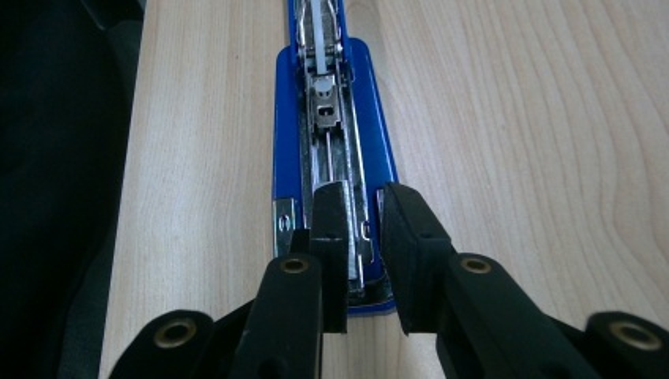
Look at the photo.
The camera depth at the surface at 612,169 is 6.1 in.
The distance from the camera to the surface at 269,125 is 6.9 in.
The distance between the lens and the surface at 374,109 is 6.3 in.
The depth of the surface at 27,307 is 7.1 in.
The straight-line distance between the surface at 439,311 and the surface at 374,109 is 4.2 in.
From the camera's viewpoint, the farther of the surface at 442,185 and the surface at 439,311 is the surface at 442,185.
The distance from the surface at 612,169 to the surface at 269,125 is 6.4 in.
